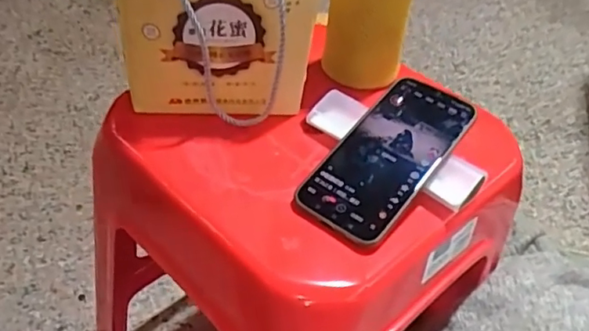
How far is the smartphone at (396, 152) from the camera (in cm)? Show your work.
Edges: (441, 90), (327, 227)
Physical size parallel to the image plane ≈ 14.3 cm
Size in the image = √((441 − 327)² + (227 − 90)²) = 178 px
Focal length ≈ 580 px
Distance from the camera = focal length × physical size ÷ size in the image = 580 × 14.3 ÷ 178 = 46.6 cm
